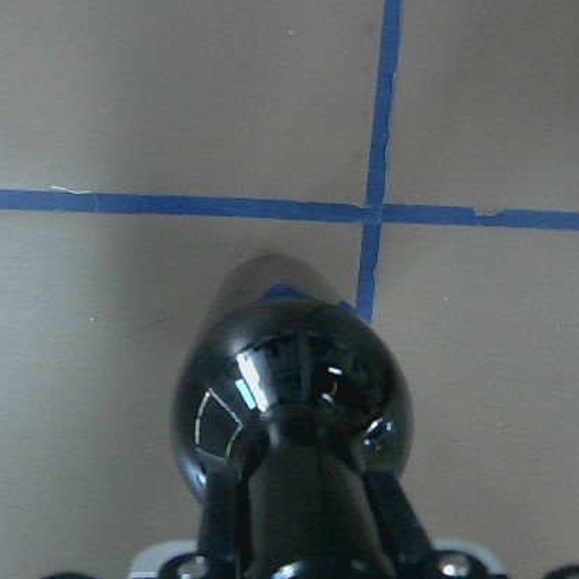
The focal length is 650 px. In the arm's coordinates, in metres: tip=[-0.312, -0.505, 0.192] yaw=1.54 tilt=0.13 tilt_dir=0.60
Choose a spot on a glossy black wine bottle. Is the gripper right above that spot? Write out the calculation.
Glossy black wine bottle: at (290, 390)
Where the gripper would land: (246, 309)
Error right in the picture ≈ 0.001 m
Error up in the picture ≈ 0.022 m, ignoring height (the point only appears below the landing spot because of the viewpoint)
Picture right, in the arm's axes = (cos(yaw), sin(yaw)) = (cos(1.54), sin(1.54)) = (0.031, 1.000)
Picture up, in the arm's axes = (-sin(yaw), cos(yaw)) = (-1.000, 0.031)
Move = error right × picture right + error up × picture up = 0.001 × (0.031, 1.000) + 0.022 × (-1.000, 0.031) = (-0.022, 0.002) m
Target = tip + move = (-0.312, -0.505) + (-0.022, 0.002) = (-0.334, -0.503) m
Distance to move = √((-0.022)² + 0.002²) = 0.022 m
Lined up (within 0.02 m)? 0.022 ≥ 0.02, so no
